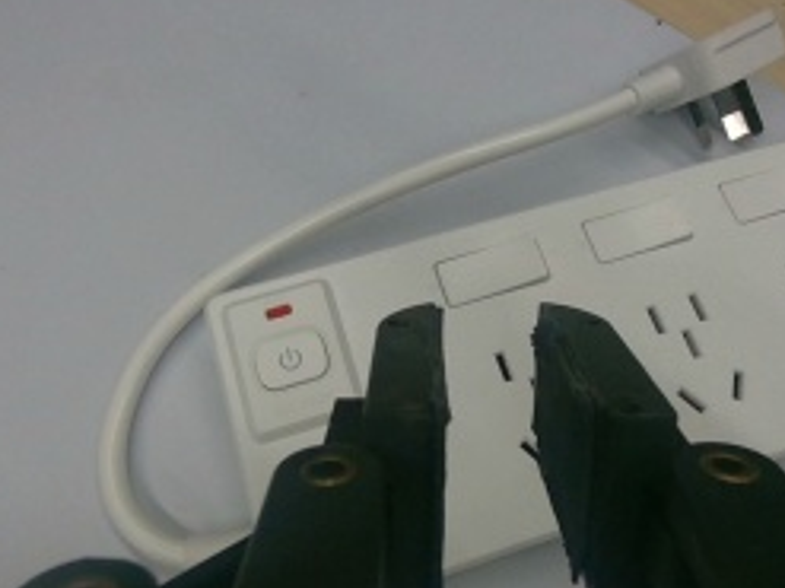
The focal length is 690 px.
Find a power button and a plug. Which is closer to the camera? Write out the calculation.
Power button: at (290, 363), depth ≈ 17.6 cm
Plug: at (723, 74), depth ≈ 20.7 cm
Depths: 17.6 < 20.7
Answer: power button
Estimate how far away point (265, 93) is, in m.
0.238
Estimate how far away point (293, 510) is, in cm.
6.7
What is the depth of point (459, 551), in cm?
16.3
